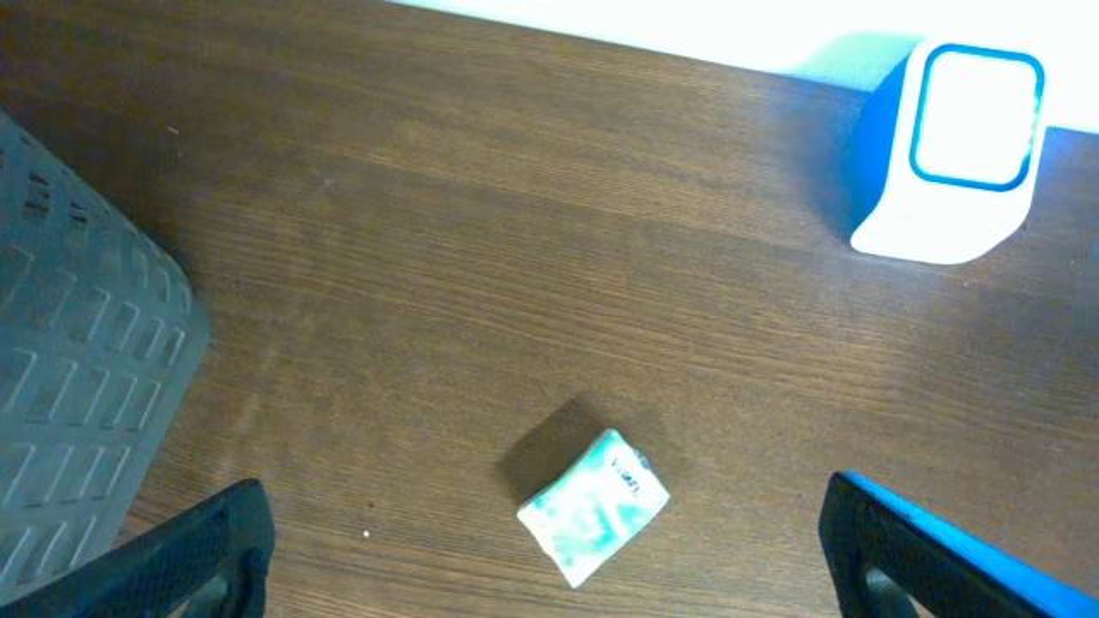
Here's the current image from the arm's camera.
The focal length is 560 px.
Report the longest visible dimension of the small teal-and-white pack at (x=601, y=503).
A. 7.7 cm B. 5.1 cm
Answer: A
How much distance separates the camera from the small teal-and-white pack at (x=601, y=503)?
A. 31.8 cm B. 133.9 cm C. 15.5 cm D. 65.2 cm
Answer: A
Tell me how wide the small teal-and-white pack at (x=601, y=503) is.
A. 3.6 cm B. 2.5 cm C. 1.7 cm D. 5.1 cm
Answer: D
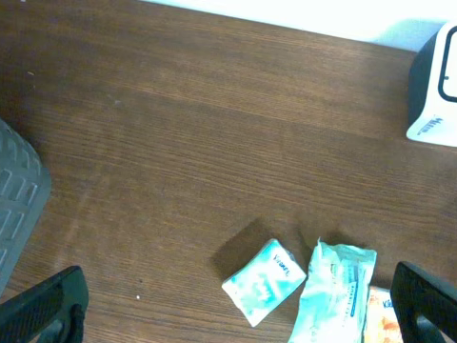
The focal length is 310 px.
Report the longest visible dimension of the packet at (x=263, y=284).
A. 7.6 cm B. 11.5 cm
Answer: A
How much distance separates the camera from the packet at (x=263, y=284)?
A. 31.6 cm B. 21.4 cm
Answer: A
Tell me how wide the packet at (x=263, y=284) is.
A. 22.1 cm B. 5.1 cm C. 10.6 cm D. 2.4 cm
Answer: B
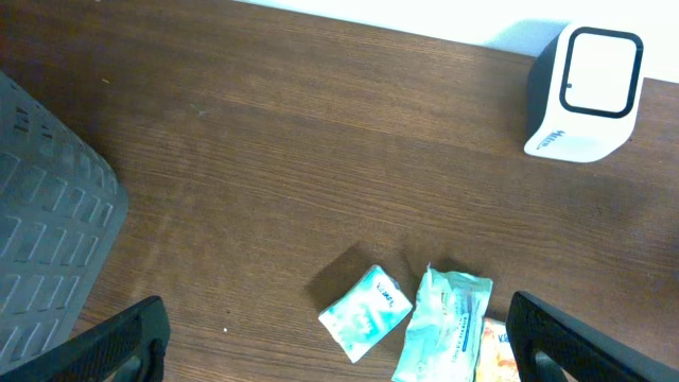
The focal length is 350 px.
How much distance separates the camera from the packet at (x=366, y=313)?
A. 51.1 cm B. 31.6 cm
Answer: B
